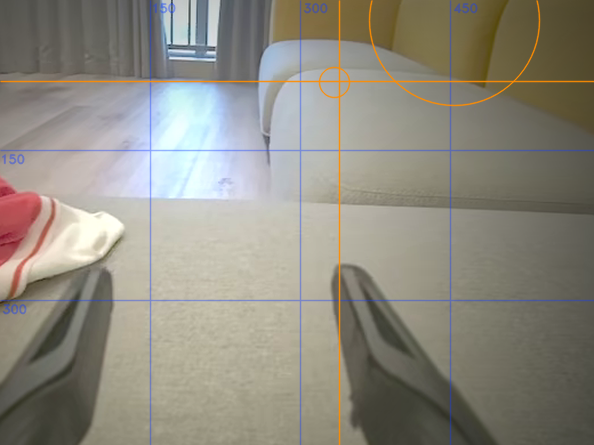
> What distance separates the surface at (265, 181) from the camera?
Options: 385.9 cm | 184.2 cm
184.2 cm
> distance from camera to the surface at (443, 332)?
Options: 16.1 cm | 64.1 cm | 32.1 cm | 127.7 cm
32.1 cm
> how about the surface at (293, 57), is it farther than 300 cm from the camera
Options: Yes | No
No
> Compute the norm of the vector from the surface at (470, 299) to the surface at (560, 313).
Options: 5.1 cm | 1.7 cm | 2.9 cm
5.1 cm
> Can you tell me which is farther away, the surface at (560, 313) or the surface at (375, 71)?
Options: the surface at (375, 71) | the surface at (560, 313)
the surface at (375, 71)
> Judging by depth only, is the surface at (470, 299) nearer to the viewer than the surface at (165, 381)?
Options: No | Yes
No
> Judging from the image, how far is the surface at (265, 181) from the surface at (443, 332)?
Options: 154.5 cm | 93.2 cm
154.5 cm
